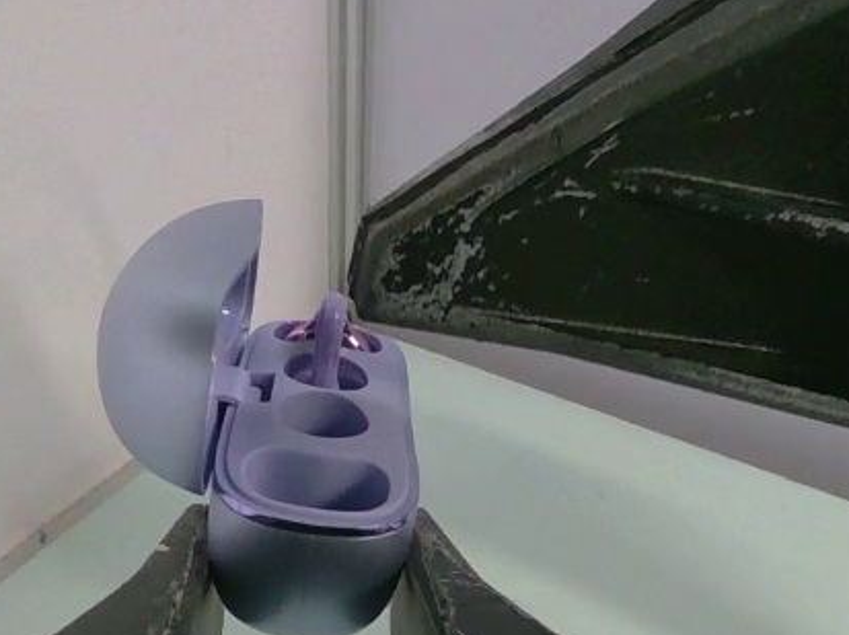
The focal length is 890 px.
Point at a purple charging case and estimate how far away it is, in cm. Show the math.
Location: (264, 416)
Edges: (157, 233), (390, 599)
Apparent size = √((390 - 157)² + (599 - 233)²) = 434 px
Real size ≈ 5.9 cm
Distance from the camera = focal length · real size / apparent size = 890 · 5.9 / 434 = 12.1 cm
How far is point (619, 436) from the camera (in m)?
0.77
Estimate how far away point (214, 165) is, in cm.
72.2
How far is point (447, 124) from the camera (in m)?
0.80
